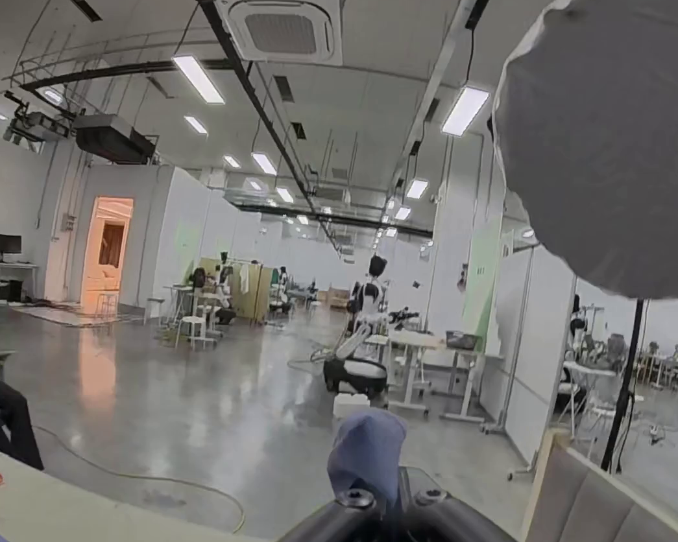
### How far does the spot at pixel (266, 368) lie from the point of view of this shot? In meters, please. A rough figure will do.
Estimated at 4.5 m.

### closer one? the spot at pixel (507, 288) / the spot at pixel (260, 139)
The spot at pixel (507, 288) is nearer.

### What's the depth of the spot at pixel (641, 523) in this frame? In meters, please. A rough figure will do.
0.4 m or so.

